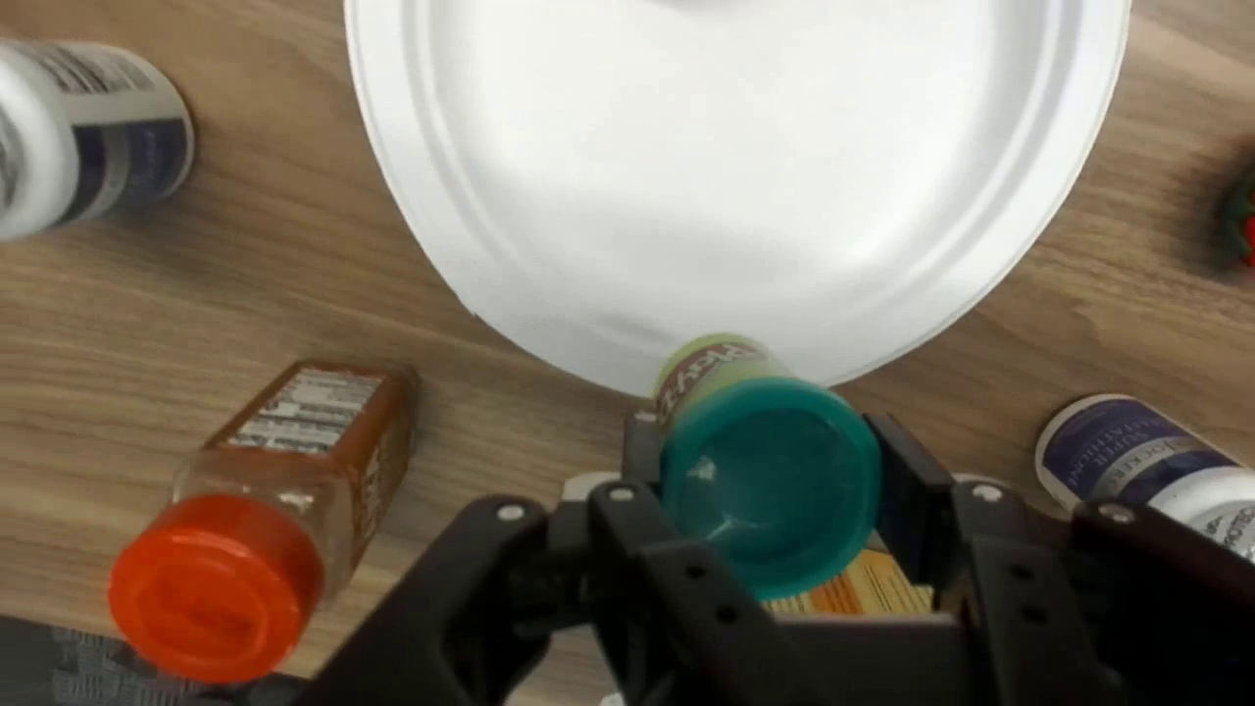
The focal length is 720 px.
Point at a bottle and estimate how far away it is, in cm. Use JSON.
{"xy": [246, 555], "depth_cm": 16.1}
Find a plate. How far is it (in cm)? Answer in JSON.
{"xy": [778, 170], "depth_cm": 23.3}
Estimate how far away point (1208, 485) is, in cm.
21.1
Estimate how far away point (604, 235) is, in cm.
23.8
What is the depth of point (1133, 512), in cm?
11.6
